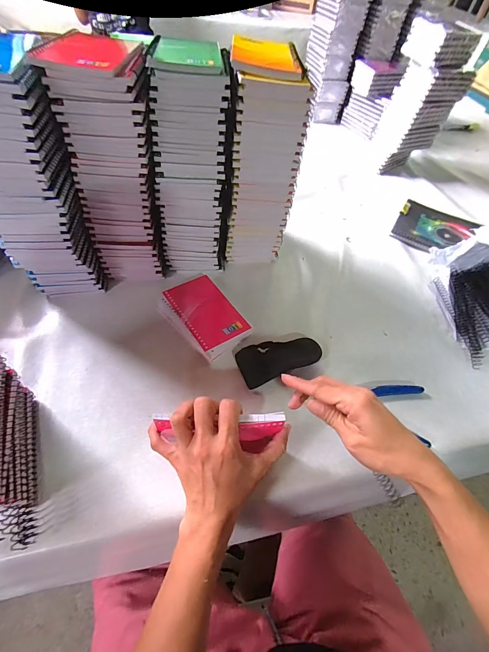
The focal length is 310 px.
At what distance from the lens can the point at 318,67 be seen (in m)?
0.871

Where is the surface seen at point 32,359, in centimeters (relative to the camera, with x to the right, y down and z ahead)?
(-28.2, 4.4, 41.3)

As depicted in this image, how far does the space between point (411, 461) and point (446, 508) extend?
4.7 centimetres

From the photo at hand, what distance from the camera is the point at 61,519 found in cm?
31.1

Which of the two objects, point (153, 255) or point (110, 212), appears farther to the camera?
point (153, 255)

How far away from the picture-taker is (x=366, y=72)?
2.685ft

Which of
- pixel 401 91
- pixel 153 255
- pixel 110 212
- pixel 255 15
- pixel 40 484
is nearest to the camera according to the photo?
pixel 40 484

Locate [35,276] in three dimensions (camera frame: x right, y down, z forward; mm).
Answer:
(-304, -73, 451)

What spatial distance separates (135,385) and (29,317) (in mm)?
230

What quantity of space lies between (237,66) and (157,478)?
46.7 centimetres

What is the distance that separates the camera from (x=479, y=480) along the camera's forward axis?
1148mm

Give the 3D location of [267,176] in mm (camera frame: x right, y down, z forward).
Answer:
(32, -208, 430)

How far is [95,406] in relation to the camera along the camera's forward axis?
1.266 feet

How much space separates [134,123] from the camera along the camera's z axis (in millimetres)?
346

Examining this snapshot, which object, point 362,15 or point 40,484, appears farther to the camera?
point 362,15

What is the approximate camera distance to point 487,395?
44.4 cm

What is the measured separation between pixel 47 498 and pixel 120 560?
0.220 metres

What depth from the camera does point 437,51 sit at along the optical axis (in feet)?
2.035

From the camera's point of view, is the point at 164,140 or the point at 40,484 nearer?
the point at 40,484

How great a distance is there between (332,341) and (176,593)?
354mm

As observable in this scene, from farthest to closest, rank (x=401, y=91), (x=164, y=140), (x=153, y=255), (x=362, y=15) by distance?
(x=362, y=15)
(x=401, y=91)
(x=153, y=255)
(x=164, y=140)

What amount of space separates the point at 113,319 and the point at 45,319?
95mm

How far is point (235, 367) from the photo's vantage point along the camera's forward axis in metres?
0.434
